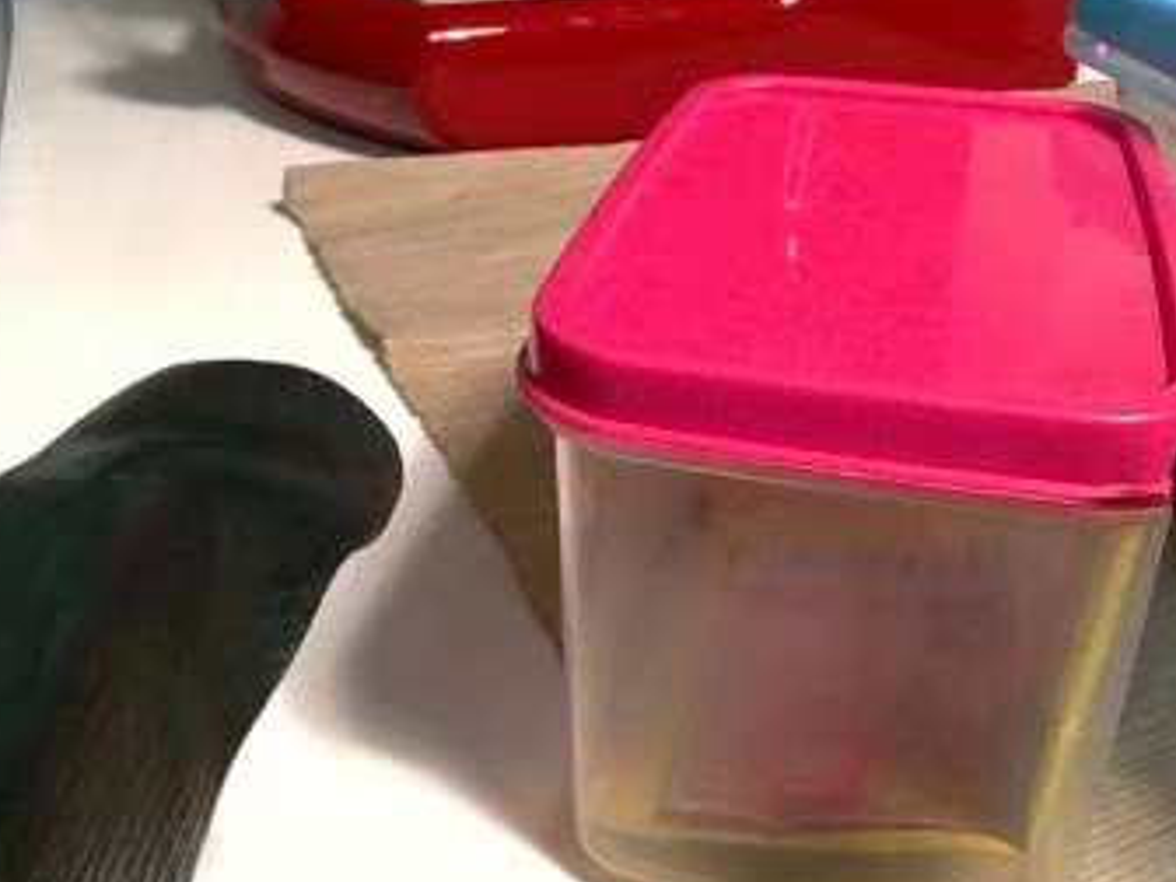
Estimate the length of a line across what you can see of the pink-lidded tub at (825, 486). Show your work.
Real size ≈ 5.5 cm
Edges: (545, 422), (1155, 563)
Size in the image = √((1155 − 545)² + (563 − 422)²) = 626 px
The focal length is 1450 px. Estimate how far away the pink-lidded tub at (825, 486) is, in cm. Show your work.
Distance from the camera = focal length × real size ÷ size in the image = 1450 × 5.5 ÷ 626 = 12.7 cm
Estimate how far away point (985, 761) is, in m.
0.14
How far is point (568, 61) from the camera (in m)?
0.36
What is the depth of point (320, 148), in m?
0.38
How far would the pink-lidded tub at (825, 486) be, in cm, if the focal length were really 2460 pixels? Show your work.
Distance from the camera = focal length × real size ÷ size in the image = 2460 × 5.5 ÷ 626 = 21.6 cm
